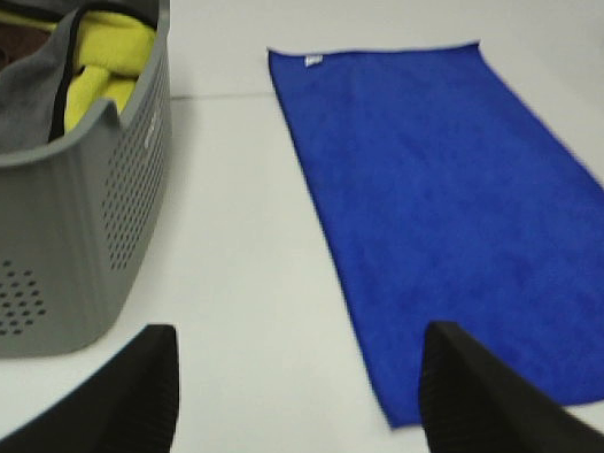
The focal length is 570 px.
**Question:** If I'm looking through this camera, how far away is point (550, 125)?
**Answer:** 72.4 centimeters

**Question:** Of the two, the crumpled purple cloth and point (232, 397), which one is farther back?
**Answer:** The camera can't see the crumpled purple cloth from here.

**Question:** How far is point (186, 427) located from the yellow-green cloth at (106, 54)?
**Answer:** 35.5 centimeters

